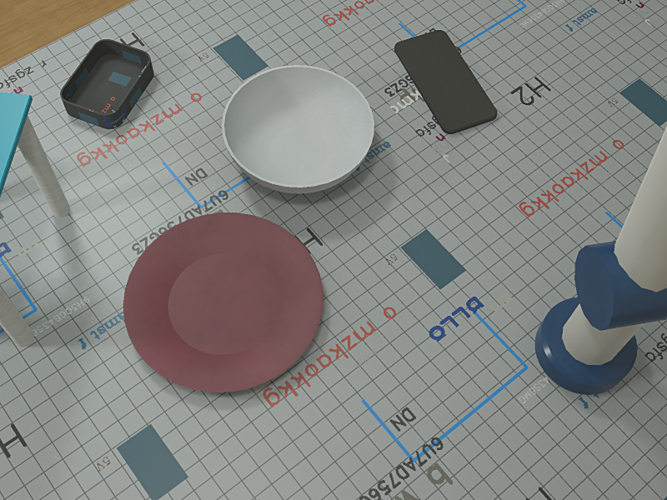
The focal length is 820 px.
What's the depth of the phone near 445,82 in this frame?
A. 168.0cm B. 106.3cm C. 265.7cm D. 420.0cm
B. 106.3cm

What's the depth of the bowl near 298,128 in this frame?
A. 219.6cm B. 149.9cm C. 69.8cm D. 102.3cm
D. 102.3cm

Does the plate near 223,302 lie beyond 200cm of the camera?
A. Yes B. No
B. No

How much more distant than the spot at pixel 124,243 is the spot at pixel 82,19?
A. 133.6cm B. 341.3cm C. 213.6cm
A. 133.6cm

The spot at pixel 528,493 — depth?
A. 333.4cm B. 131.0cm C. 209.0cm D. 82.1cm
D. 82.1cm

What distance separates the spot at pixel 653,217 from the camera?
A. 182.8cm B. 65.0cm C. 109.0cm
B. 65.0cm

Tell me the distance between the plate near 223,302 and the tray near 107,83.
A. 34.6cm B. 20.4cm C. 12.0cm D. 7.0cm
A. 34.6cm

